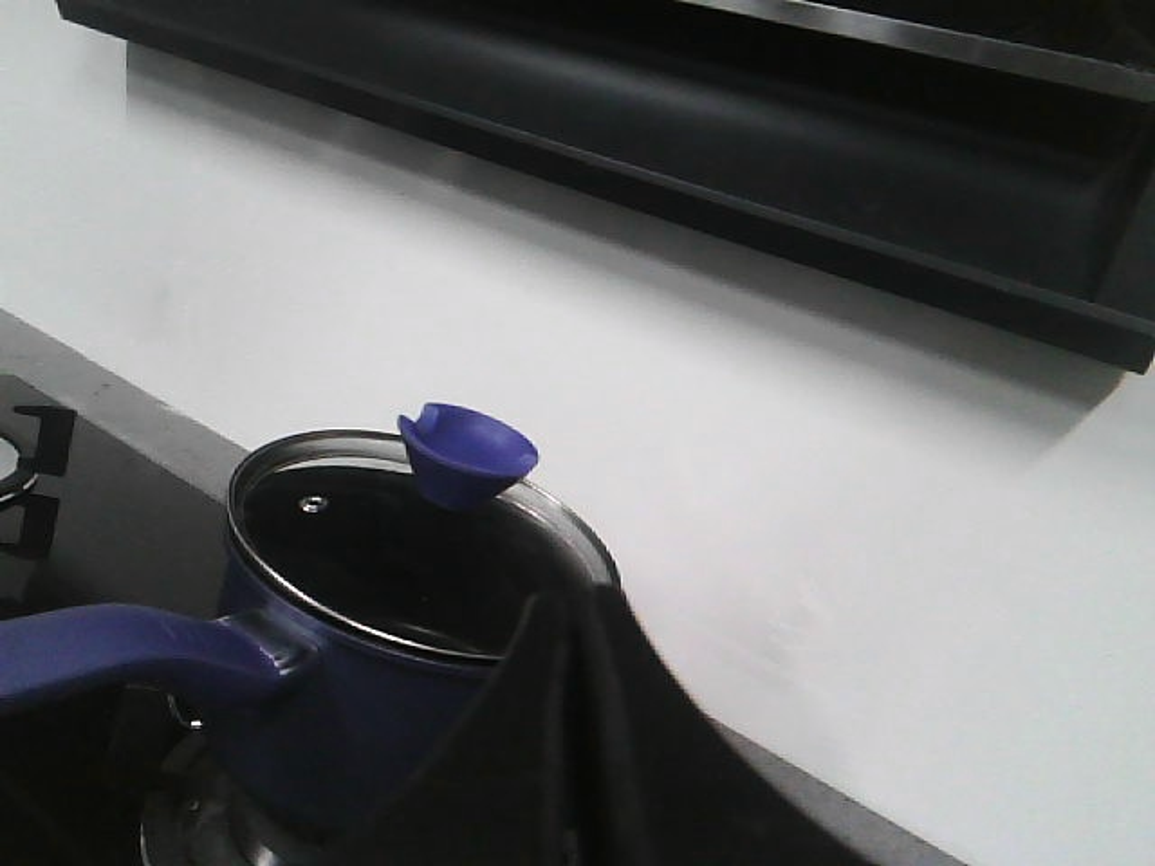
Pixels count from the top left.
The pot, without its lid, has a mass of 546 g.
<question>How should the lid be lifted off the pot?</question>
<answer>Grasp its knob and lift straight up.</answer>
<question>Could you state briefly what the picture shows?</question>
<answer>The picture shows a tilted view of a lidded blue pot on a stove, with a gripper in front of it and a white wall behind.</answer>
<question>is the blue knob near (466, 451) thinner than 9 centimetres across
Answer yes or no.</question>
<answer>yes</answer>
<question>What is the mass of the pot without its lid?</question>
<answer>546 g</answer>
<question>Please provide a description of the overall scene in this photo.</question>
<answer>A blue pot with a glass lid sits on a dark gas stove, in front of a plain white wall. A dark, hood-like structure extends across the upper part of the view. The dark tips of a gripper are visible in the foreground at the bottom.</answer>
